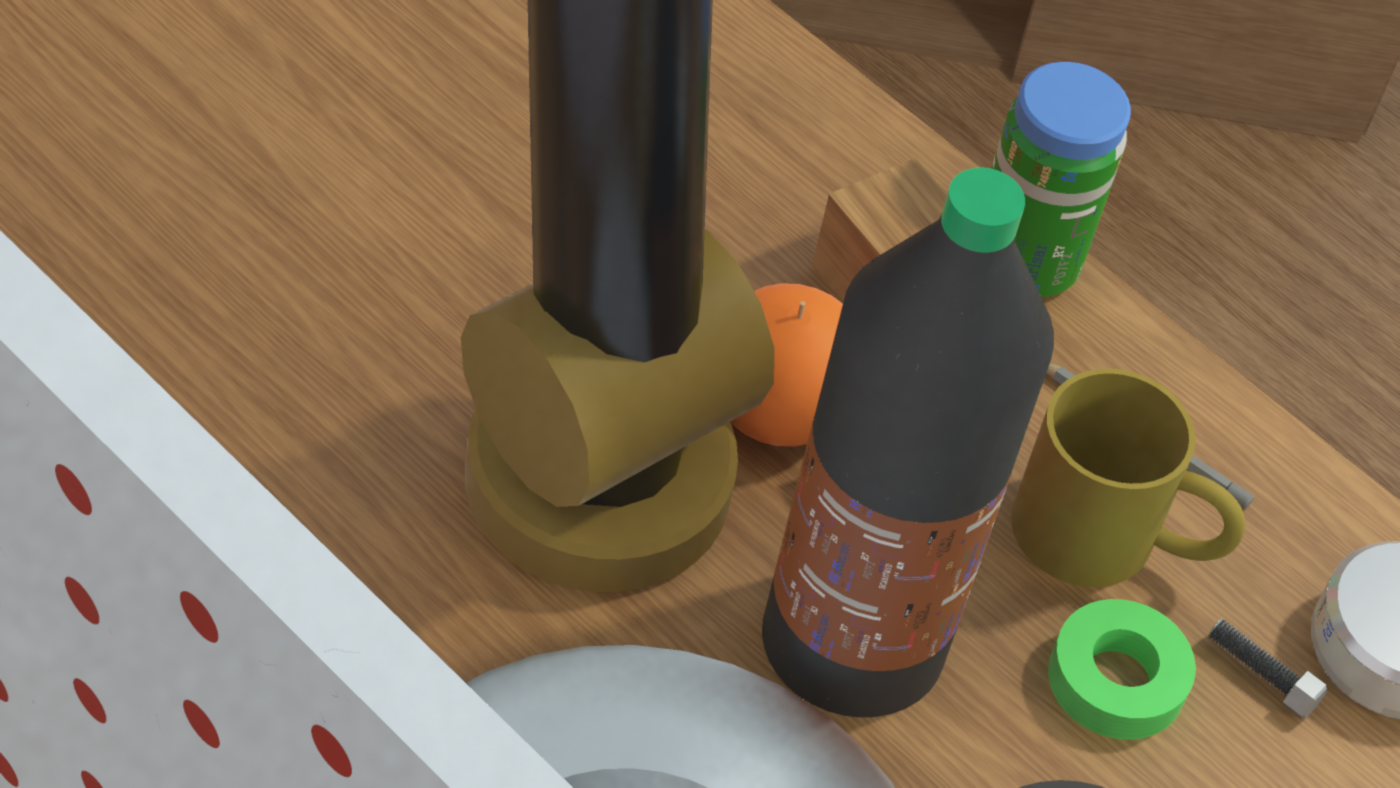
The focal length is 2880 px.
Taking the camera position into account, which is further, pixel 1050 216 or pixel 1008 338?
pixel 1050 216

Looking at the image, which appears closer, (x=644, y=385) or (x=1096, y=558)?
(x=644, y=385)

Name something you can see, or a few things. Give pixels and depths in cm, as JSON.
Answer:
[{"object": "bottle", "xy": [909, 456], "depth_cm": 117.6}, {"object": "bolt", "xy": [1271, 670], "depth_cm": 136.0}]

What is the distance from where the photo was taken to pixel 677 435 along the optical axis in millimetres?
1295

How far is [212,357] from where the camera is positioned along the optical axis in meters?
1.41

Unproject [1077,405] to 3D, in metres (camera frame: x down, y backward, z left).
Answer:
(0.006, -1.387, -0.182)

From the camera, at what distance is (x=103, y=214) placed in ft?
4.79

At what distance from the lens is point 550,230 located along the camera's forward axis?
1231 mm

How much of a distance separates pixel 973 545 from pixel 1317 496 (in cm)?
27.9

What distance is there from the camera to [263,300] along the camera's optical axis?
1.44 meters

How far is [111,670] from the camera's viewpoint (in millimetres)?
737

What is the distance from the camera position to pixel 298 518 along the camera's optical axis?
4.462 feet

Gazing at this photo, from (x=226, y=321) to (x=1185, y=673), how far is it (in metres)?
0.50

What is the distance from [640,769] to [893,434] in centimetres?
22.3

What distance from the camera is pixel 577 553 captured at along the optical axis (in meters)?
1.33

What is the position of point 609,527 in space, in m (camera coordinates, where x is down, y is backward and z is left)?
(0.062, -1.336, 0.042)

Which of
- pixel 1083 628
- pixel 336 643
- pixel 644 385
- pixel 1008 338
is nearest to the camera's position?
pixel 336 643

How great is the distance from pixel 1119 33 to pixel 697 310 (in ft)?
4.54
